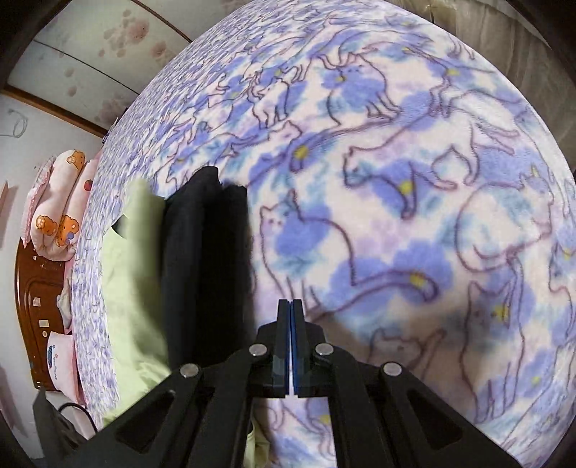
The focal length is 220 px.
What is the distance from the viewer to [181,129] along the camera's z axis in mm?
316

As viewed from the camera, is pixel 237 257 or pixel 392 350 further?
pixel 237 257

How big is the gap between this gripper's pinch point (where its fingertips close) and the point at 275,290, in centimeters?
4.1

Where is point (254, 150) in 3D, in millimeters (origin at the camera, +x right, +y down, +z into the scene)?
(-36, -101, 211)

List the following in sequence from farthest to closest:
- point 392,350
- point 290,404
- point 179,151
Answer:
1. point 179,151
2. point 290,404
3. point 392,350

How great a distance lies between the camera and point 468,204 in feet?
0.363

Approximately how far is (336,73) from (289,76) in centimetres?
6.9

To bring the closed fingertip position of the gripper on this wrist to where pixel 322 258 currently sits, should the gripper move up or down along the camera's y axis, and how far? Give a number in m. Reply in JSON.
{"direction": "up", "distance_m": 0.029}

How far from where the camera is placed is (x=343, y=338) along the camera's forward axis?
5.42 inches

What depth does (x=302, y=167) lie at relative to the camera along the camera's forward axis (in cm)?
17.6

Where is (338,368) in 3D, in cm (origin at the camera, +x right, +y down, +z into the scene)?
(1.7, 4.2, 6.6)

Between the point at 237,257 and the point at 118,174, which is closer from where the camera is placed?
the point at 237,257

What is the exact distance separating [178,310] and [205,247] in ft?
0.190

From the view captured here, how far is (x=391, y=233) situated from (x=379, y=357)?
0.083 m

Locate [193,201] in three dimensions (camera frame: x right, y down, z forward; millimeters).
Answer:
(-76, -37, 161)

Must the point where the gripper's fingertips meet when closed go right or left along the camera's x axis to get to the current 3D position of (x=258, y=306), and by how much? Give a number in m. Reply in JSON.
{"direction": "left", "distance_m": 0.026}

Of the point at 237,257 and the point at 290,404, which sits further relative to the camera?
the point at 237,257

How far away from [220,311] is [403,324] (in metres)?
0.135

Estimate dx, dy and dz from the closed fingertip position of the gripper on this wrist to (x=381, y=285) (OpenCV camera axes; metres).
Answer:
(0.059, -0.012, 0.003)

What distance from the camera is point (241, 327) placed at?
174 mm

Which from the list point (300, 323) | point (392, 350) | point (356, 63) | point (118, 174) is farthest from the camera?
point (118, 174)

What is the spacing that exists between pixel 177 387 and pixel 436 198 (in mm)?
171

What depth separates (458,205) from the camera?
0.115 m

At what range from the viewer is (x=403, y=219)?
132 mm

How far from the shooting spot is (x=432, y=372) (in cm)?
10.5

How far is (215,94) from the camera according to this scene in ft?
0.968

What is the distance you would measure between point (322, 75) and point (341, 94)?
4.8 cm
